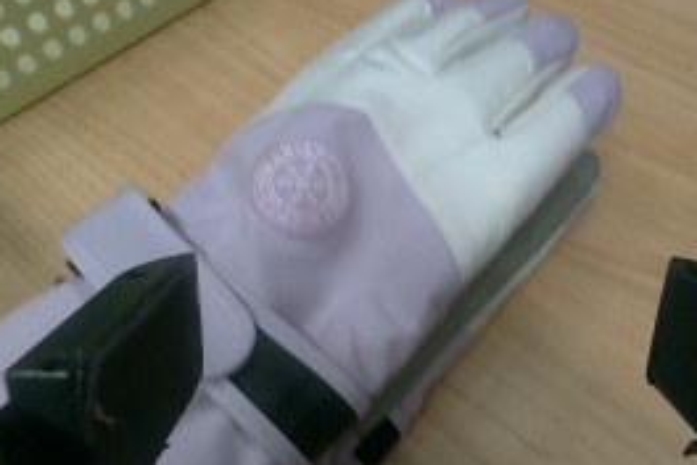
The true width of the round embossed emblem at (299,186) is 0.028 m.
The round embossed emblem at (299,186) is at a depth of 0.160 m.
